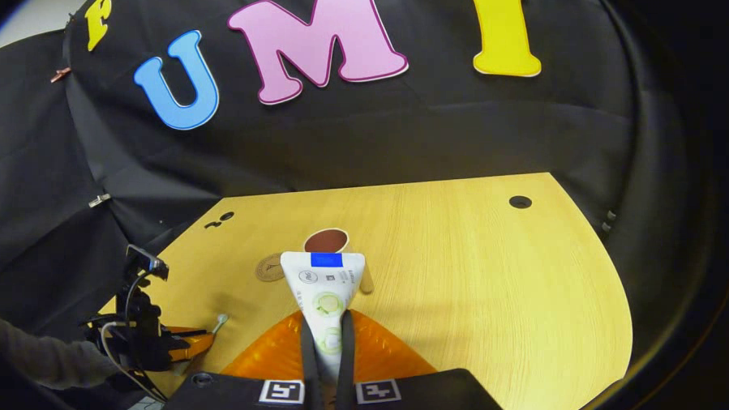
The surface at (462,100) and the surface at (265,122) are 49.1 cm apart.
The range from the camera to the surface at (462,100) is 52.1 cm.
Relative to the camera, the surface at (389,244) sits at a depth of 51.5 cm.
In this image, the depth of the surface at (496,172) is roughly 64.9 cm.
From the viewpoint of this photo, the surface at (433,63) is 47.0 cm away.
